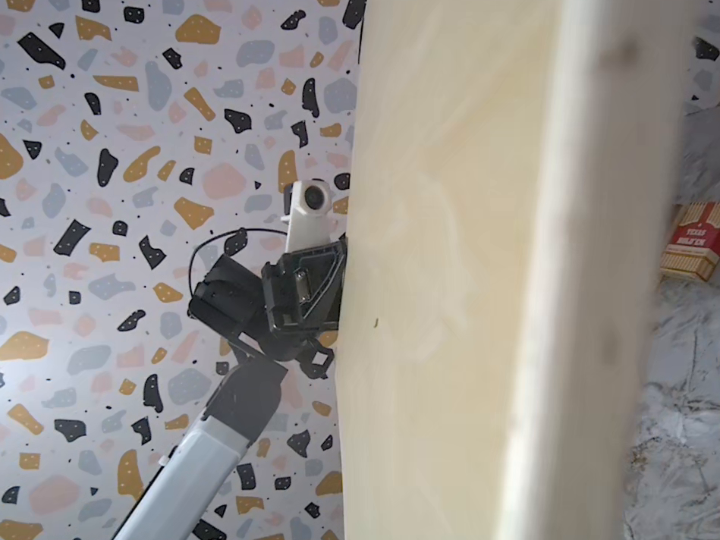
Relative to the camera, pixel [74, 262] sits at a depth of 811 mm.
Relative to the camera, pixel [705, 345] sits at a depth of 501 mm.
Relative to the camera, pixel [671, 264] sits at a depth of 575 mm.
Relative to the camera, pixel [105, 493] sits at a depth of 817 mm.
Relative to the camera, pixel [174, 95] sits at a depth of 829 mm.
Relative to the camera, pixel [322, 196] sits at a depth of 515 mm.
